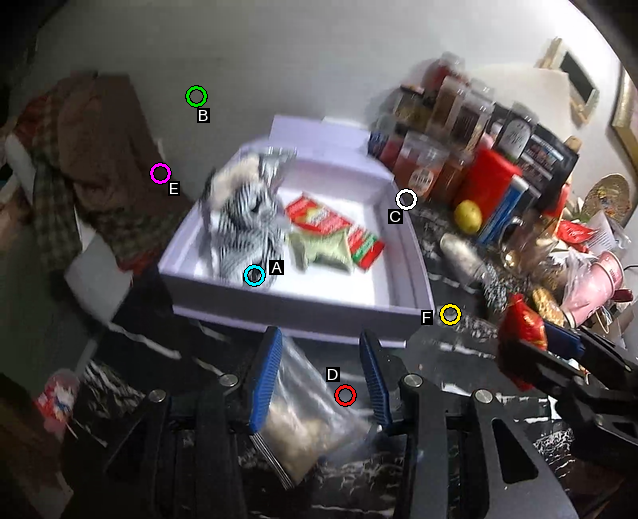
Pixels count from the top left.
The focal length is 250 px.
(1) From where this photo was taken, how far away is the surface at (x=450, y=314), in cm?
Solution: 26.1
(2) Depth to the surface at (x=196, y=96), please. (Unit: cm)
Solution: 50.5
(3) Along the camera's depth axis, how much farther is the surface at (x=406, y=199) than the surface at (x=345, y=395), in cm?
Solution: 22.7
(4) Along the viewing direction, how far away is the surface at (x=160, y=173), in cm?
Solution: 62.5
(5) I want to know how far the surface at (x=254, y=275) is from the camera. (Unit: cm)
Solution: 20.1
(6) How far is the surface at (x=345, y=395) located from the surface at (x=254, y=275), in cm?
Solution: 12.6
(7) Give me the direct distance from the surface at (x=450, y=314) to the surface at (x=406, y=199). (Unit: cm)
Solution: 23.5
